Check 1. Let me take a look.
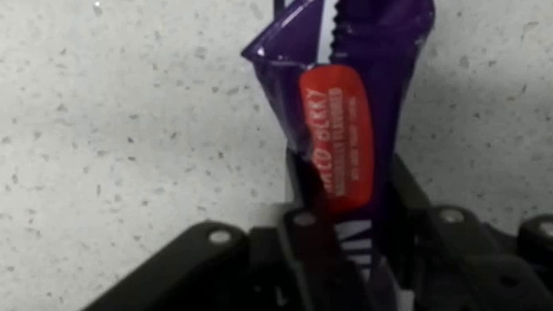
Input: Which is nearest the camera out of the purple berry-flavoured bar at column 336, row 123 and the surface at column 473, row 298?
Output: surface at column 473, row 298
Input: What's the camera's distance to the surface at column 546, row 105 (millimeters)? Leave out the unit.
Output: 208
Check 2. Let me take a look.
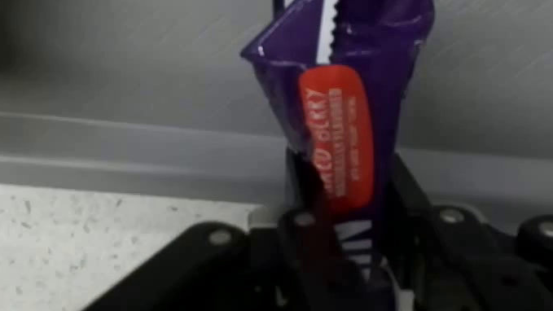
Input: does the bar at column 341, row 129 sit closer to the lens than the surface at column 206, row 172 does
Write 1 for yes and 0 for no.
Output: 1
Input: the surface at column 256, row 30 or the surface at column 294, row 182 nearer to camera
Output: surface at column 294, row 182
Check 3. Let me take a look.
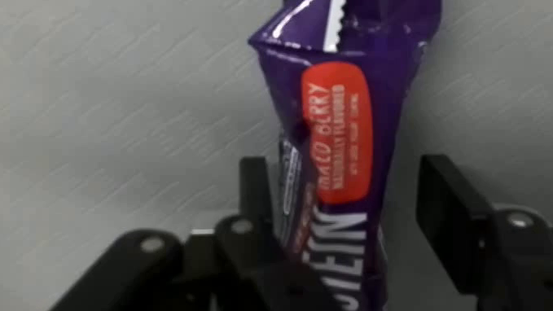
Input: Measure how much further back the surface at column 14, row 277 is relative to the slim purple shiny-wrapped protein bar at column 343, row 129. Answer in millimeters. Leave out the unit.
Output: 49
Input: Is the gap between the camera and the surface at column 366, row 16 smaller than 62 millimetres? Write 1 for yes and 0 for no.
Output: 0
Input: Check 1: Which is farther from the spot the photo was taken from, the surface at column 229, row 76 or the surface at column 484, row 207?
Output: surface at column 484, row 207
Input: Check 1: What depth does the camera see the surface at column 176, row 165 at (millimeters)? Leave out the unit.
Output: 211
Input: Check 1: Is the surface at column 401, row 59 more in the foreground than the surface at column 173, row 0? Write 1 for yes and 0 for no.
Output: 1
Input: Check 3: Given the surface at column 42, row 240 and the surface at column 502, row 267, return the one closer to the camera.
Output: surface at column 502, row 267
